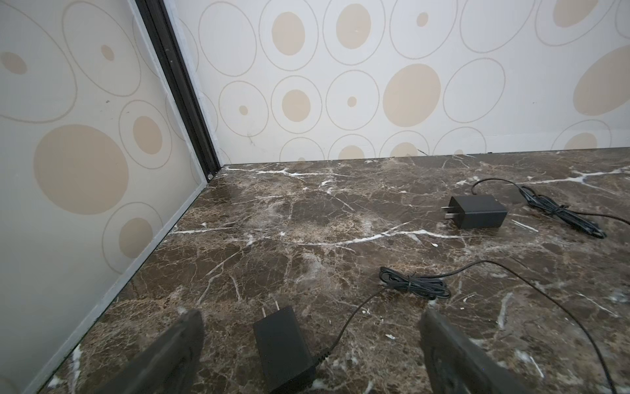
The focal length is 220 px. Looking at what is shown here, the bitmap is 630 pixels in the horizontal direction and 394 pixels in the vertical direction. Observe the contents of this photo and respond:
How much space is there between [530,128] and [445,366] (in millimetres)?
551

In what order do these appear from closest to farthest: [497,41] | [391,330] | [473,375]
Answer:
1. [473,375]
2. [391,330]
3. [497,41]

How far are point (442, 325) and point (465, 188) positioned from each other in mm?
326

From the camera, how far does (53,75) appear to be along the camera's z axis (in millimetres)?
250

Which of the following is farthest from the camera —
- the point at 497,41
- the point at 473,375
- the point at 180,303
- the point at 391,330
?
the point at 497,41

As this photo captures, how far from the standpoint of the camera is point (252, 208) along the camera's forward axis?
35.0 centimetres

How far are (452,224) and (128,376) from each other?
12.75 inches

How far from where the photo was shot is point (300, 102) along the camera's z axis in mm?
441

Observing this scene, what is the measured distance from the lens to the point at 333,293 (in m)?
0.225

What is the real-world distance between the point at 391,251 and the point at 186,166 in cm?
42.9

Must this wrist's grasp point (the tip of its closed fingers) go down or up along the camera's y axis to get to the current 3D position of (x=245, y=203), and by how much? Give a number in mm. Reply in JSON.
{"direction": "up", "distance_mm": 41}

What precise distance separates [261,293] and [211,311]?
0.165 ft

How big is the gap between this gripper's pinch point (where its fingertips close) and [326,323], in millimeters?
124

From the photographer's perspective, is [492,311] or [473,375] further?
[492,311]

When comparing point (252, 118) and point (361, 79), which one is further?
point (252, 118)

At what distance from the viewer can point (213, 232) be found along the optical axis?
31.4 cm

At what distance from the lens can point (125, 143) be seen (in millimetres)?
332

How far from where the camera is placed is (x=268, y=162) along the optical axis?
51.5 cm

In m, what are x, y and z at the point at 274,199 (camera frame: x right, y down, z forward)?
(-0.061, 0.003, 0.364)

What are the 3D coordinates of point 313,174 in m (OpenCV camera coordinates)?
(0.004, -0.040, 0.416)

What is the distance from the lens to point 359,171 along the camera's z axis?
0.409m

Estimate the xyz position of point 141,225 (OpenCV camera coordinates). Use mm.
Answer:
(-274, 43, 355)

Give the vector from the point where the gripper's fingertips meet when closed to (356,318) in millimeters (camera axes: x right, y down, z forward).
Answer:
(42, 54, 109)

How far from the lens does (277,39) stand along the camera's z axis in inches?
15.31

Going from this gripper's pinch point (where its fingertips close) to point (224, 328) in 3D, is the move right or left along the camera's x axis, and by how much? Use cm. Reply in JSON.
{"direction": "left", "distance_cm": 8.1}

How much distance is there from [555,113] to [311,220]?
1.655ft

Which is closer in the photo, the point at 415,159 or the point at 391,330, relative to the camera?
the point at 391,330
